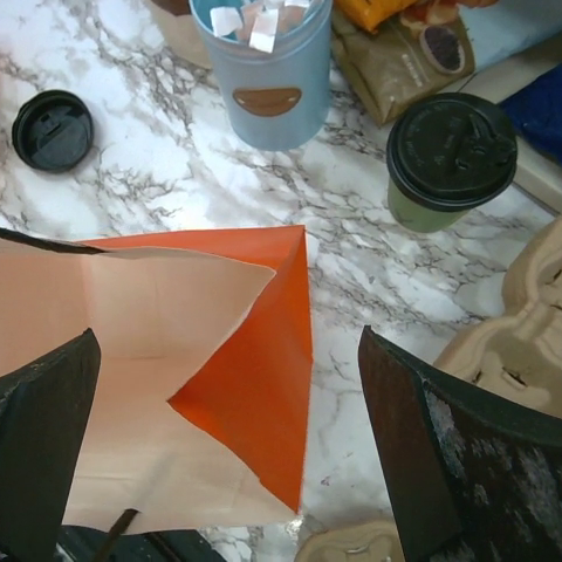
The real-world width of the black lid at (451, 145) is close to 8.4 cm.
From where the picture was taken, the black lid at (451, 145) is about 32.2 cm away.
